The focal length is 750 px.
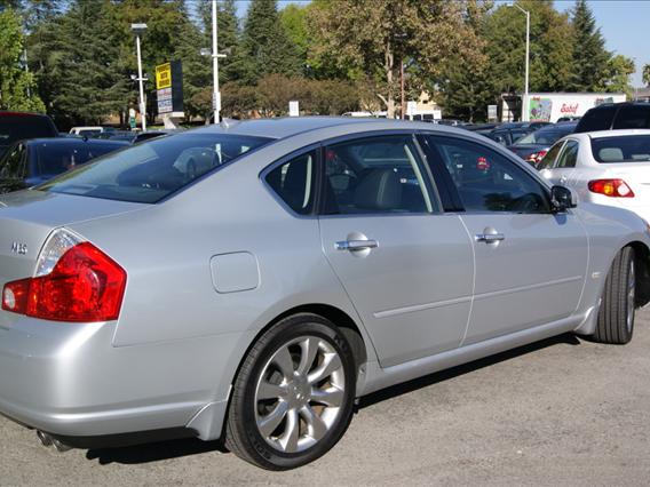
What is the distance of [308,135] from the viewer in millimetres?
3858

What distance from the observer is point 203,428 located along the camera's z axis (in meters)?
3.22

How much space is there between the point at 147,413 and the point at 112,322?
418 mm

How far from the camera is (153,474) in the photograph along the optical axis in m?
3.55

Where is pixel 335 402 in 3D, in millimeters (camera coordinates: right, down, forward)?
(53, 785, 3699)

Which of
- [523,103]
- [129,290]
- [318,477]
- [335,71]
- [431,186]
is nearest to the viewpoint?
[129,290]

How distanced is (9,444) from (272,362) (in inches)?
62.4

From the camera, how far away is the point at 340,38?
3746 cm

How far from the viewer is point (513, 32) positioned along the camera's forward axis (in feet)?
256

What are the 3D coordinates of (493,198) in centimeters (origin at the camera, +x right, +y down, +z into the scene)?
(103, -28, 461)

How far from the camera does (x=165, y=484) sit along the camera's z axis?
136 inches

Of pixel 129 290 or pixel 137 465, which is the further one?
pixel 137 465

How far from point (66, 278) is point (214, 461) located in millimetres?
1279

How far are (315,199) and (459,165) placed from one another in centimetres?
129

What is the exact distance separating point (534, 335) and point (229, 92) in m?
60.9

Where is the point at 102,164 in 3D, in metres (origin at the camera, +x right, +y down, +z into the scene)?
(-1.27, -0.45, 4.28)

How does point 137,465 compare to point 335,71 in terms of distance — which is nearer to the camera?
point 137,465

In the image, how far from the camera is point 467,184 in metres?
4.50

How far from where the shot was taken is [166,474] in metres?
3.54

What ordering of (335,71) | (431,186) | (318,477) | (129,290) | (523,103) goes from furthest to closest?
(335,71) → (523,103) → (431,186) → (318,477) → (129,290)

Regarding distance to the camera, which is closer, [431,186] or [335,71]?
[431,186]

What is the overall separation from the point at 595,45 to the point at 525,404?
7944 cm

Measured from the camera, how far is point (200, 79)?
76593 mm
